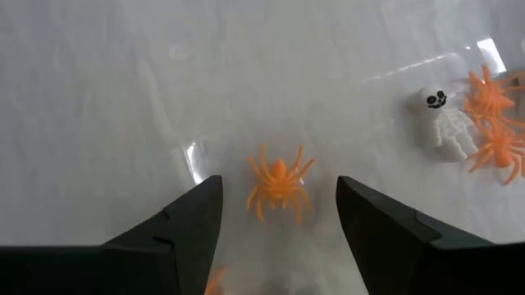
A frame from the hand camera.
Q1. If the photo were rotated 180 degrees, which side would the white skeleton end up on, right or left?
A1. left

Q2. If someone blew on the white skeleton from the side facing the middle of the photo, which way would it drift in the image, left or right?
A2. right

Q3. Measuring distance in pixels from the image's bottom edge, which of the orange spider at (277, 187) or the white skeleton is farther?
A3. the white skeleton

